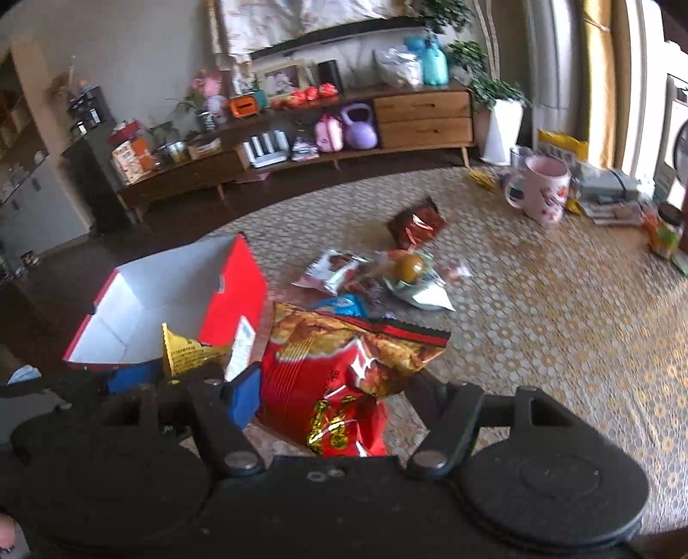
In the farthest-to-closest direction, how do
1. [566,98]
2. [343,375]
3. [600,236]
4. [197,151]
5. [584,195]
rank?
1. [197,151]
2. [566,98]
3. [584,195]
4. [600,236]
5. [343,375]

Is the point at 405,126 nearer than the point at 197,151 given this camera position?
Yes

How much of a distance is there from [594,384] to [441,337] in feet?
0.95

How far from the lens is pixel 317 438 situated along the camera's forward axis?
0.12 meters

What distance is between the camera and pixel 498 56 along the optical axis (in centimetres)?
119.9

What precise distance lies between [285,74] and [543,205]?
1.82 metres

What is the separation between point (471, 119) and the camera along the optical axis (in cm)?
139.9

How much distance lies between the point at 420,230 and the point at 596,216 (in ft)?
1.20

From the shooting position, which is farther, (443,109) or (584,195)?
(443,109)

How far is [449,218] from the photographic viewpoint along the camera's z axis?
0.53 m

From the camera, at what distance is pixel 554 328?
333 mm

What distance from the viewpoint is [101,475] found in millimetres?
42

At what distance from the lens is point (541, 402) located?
0.247 ft

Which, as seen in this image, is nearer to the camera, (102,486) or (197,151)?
(102,486)

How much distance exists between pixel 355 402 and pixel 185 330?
0.43 metres

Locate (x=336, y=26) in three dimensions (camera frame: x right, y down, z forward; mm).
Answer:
(-7, -1462, 1314)

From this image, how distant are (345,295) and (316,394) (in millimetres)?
310

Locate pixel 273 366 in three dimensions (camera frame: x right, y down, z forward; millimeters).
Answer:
(-27, 31, 131)

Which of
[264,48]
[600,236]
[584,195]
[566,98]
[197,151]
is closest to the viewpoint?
[600,236]

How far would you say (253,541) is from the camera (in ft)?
0.12

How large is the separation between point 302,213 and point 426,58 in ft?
4.35

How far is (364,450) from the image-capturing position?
0.406ft

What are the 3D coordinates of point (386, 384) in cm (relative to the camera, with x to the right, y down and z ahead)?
(2.0, 3.8, 12.8)
